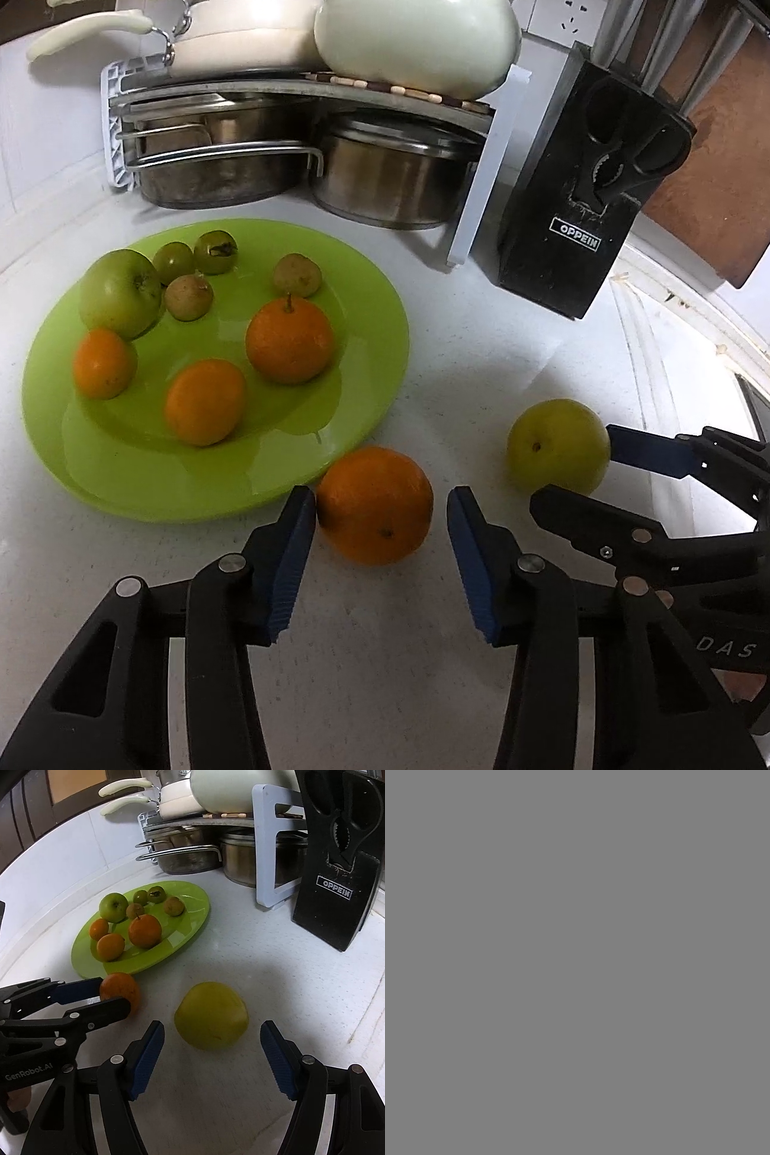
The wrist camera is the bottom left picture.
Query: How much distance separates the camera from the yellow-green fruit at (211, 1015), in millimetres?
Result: 107 mm
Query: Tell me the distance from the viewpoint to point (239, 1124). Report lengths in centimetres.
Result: 8.8 cm
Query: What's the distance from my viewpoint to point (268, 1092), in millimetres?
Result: 99 mm
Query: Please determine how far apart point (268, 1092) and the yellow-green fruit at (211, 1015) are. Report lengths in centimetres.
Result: 7.5 cm
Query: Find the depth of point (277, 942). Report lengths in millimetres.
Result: 191 mm
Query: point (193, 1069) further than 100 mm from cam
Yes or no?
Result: yes
